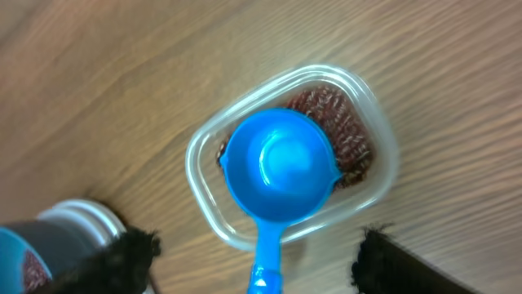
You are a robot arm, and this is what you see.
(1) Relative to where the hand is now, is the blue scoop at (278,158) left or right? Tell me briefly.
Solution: Right.
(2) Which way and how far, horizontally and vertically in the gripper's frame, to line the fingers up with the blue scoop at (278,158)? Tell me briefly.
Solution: Move 1.6 cm right and 3.5 cm down.
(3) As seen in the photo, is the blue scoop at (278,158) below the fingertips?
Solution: No.
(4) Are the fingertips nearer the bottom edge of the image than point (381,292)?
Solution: No.
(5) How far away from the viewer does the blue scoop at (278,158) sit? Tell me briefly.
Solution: The blue scoop at (278,158) sits about 23.0 cm away.
